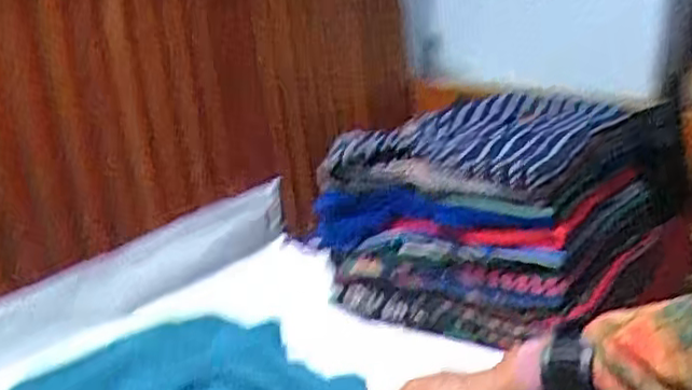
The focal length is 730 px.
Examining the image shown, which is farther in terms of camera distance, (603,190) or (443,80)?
(443,80)

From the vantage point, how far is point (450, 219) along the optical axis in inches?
31.32

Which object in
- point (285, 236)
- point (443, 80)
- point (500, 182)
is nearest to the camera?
point (500, 182)

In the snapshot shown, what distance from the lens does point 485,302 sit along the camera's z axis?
2.572 ft

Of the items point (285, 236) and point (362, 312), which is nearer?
point (362, 312)

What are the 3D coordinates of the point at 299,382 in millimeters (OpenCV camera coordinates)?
(-45, 179, 693)

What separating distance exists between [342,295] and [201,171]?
0.308 m

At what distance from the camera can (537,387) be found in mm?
511

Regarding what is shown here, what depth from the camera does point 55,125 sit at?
78.6 cm

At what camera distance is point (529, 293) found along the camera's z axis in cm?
75.6

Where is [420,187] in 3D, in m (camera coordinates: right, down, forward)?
(0.083, -0.008, 0.809)

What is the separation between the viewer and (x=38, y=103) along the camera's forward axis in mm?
761

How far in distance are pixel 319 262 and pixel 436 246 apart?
0.283 metres

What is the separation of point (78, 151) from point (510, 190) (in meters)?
0.467

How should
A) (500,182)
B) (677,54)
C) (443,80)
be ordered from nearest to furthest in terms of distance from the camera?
1. (500,182)
2. (443,80)
3. (677,54)

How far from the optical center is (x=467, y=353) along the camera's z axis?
31.69 inches

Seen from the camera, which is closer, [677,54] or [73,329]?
[73,329]

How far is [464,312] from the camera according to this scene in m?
0.794

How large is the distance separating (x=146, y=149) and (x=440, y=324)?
1.406ft

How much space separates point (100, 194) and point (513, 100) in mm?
563

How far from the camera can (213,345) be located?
2.431ft

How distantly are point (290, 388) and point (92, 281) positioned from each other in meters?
0.293

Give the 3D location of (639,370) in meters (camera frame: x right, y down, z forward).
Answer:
(0.183, 0.109, 0.453)
